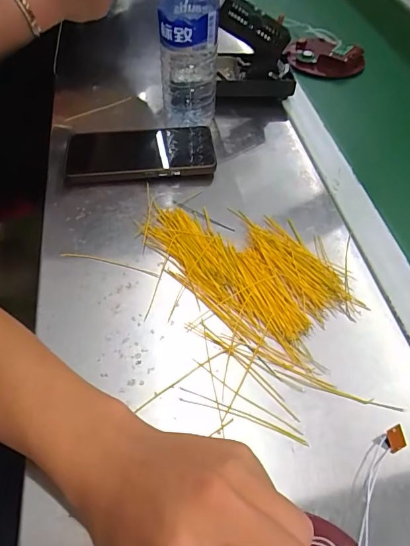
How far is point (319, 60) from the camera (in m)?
0.582
